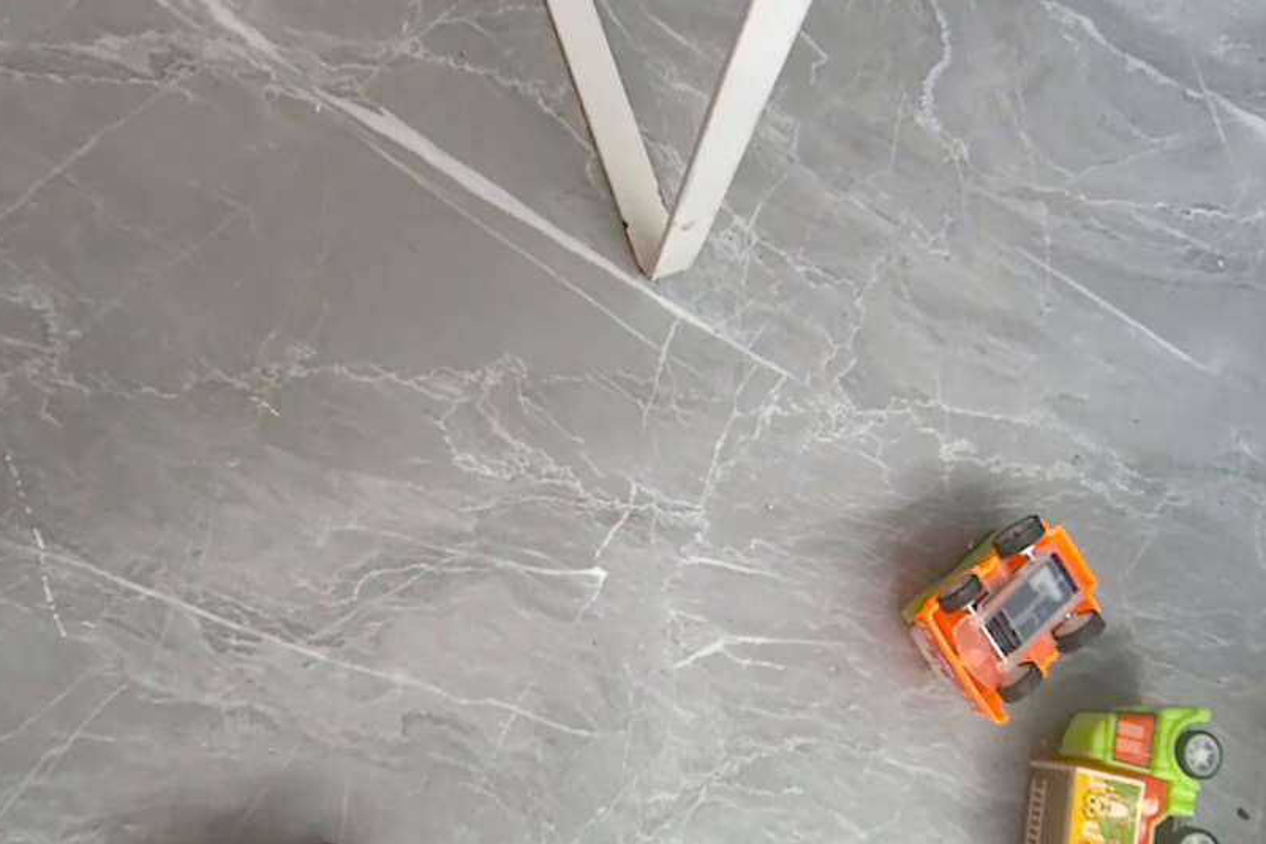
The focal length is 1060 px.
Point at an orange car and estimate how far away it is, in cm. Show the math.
Position in the image: (1012, 607)
Opposite edges: (964, 561), (1056, 658)
Apparent size = sqrt((1056 - 964)^2 + (658 - 561)^2) = 134 px
True size ≈ 3.3 cm
Depth = focal length * true size / apparent size = 1060 * 3.3 / 134 = 26.1 cm
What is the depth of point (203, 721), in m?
0.240
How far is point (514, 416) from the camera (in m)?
0.264
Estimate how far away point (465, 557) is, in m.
0.257
